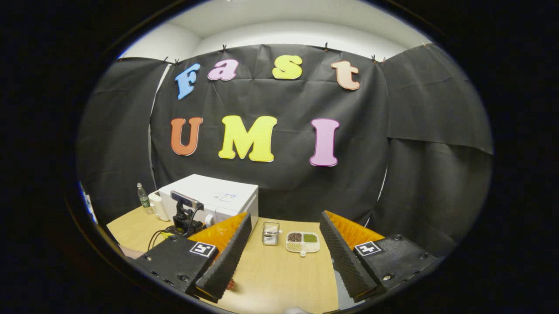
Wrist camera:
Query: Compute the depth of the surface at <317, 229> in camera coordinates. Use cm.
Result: 67.6 centimeters from the camera.
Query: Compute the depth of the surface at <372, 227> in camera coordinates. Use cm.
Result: 76.9 centimeters from the camera.
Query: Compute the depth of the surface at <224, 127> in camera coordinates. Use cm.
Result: 82.1 centimeters from the camera.
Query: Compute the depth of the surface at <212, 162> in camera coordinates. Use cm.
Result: 85.2 centimeters from the camera.
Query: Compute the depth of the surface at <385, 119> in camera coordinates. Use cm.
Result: 70.1 centimeters from the camera.
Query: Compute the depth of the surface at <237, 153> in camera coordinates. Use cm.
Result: 84.4 centimeters from the camera.
